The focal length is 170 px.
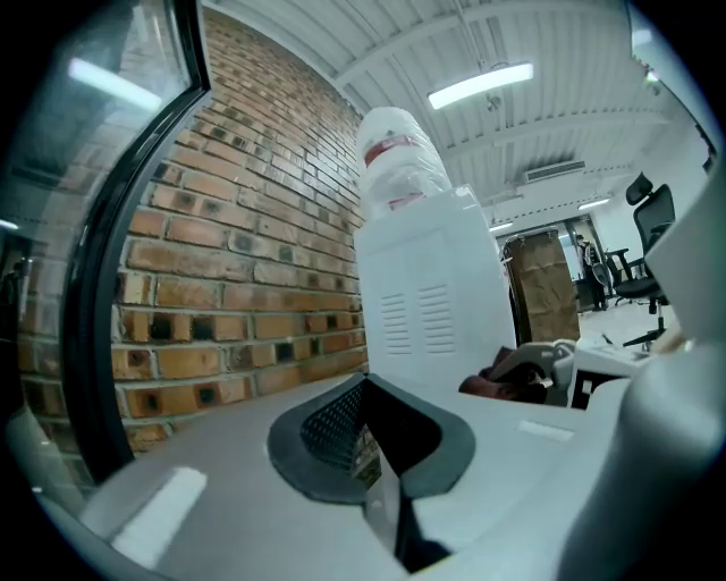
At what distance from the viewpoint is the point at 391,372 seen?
0.314 metres

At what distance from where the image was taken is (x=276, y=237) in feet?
1.287

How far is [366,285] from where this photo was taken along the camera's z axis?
1.205ft

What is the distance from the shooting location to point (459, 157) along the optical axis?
201.6 cm

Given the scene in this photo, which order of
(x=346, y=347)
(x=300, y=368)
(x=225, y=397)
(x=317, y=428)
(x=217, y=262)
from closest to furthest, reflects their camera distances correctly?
(x=317, y=428) < (x=225, y=397) < (x=217, y=262) < (x=300, y=368) < (x=346, y=347)

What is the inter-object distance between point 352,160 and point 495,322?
1.005m

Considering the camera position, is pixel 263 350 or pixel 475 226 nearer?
pixel 475 226

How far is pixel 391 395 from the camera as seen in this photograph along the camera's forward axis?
0.254 ft

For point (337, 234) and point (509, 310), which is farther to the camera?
point (337, 234)

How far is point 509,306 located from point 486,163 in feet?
11.116

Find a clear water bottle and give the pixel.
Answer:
[397, 166]

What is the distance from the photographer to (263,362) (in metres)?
0.312

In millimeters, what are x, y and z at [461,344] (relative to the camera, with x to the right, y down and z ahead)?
(161, 89, 248)

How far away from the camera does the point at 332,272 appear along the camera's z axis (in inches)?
21.11

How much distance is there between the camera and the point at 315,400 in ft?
0.235

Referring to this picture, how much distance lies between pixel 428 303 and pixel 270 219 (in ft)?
1.354

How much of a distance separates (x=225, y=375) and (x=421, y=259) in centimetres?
42.0

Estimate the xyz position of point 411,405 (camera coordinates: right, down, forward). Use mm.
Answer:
(22, 52, 67)
